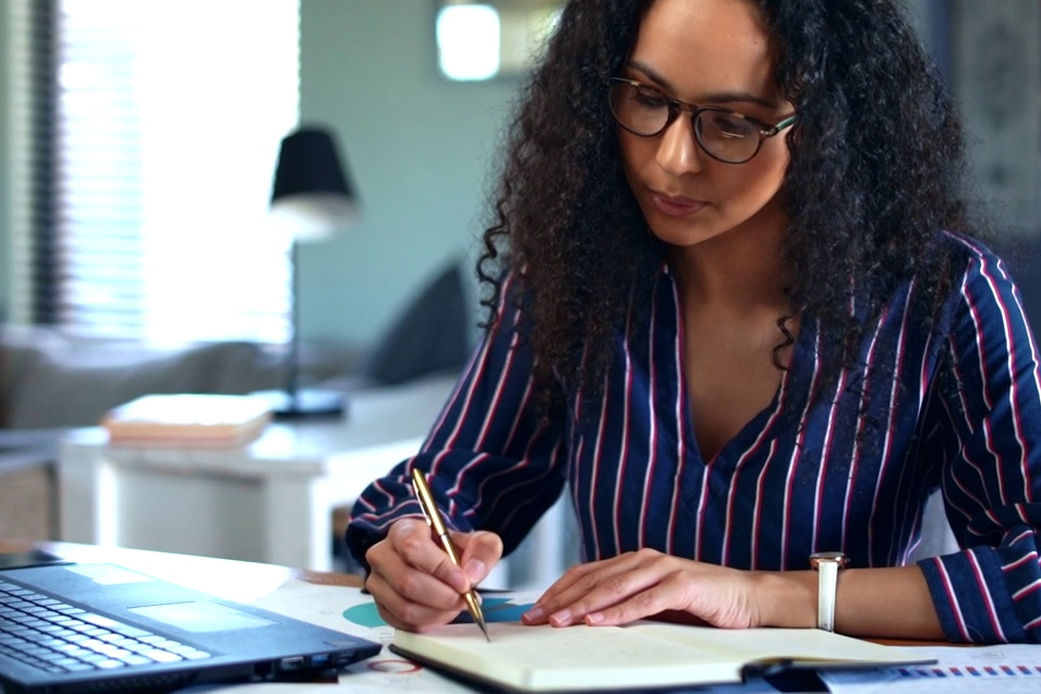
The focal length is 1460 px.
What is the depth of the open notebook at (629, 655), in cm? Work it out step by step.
Edges: (421, 662), (916, 652)
True size ≈ 31.6 cm
Size in pixels = √((916 − 421)² + (662 − 652)²) = 495 px
Depth = focal length × true size / size in pixels = 1460 × 31.6 / 495 = 93.2 cm
